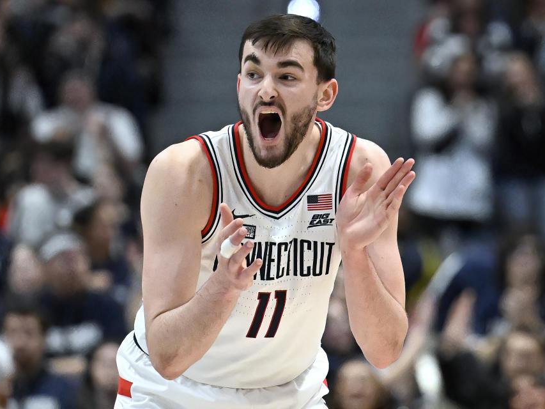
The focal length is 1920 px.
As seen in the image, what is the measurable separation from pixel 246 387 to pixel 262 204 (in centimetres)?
91

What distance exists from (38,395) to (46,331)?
1.00 meters

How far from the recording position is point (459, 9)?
21897mm

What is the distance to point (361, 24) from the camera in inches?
999

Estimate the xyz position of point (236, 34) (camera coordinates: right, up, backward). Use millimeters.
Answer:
(-486, 2271, -25655)

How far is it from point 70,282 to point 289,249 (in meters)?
8.11

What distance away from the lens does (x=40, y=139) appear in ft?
65.1

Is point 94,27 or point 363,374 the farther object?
point 94,27

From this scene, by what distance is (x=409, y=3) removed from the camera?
25459 millimetres

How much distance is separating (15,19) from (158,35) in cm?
268

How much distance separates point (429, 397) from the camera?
48.5 feet

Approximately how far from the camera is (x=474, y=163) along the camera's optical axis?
64.8 ft

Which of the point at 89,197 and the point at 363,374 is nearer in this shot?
the point at 363,374

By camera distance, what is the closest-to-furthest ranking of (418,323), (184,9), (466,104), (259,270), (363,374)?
(259,270), (363,374), (418,323), (466,104), (184,9)

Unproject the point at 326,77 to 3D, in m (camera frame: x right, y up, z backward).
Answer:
(0.24, 0.58, -8.74)

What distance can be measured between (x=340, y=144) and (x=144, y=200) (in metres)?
1.06

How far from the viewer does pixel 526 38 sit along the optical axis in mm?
21915

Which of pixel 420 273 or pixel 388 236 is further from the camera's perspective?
pixel 420 273

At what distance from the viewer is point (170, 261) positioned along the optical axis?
8092 mm

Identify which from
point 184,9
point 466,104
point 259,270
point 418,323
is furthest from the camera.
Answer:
point 184,9

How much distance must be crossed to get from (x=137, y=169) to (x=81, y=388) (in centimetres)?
746

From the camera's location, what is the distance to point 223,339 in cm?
883

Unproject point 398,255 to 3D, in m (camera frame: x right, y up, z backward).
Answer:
(0.58, -0.24, -8.92)
